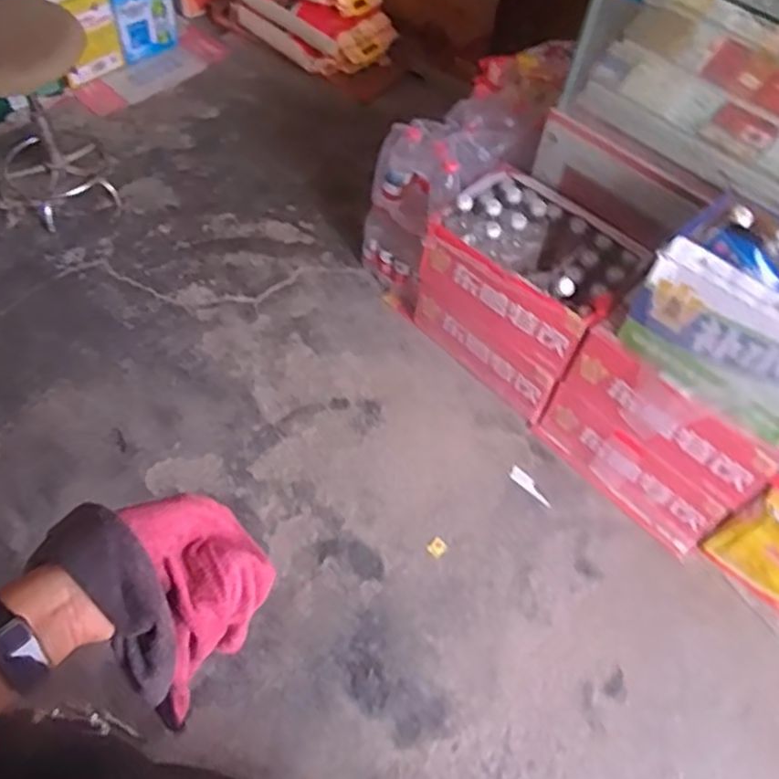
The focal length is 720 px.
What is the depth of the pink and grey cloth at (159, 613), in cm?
54.4
